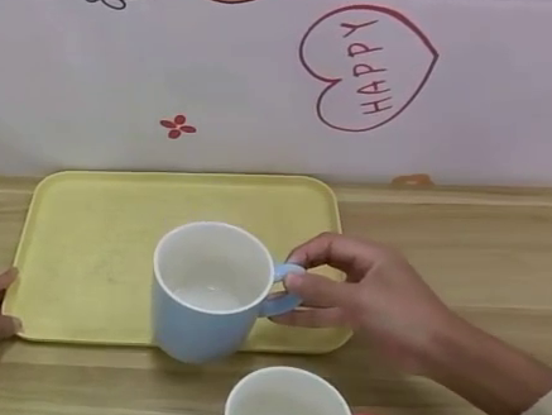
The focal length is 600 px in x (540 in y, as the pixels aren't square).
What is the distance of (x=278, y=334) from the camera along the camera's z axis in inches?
19.85

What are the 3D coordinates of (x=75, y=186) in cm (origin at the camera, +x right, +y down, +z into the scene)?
(-20.4, -2.4, 59.1)

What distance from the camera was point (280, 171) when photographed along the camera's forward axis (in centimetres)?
64.0

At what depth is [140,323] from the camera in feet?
1.684

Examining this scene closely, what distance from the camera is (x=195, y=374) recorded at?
48.0cm

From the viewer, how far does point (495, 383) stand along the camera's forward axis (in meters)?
0.387

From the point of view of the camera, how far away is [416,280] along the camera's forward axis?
41.7 cm

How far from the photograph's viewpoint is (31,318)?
1.623ft

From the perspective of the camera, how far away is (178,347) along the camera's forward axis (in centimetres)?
43.2

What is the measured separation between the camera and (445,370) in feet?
1.314

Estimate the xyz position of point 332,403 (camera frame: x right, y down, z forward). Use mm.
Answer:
(35, 139, 387)

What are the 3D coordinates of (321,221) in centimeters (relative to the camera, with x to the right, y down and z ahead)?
(4.2, 1.7, 61.4)
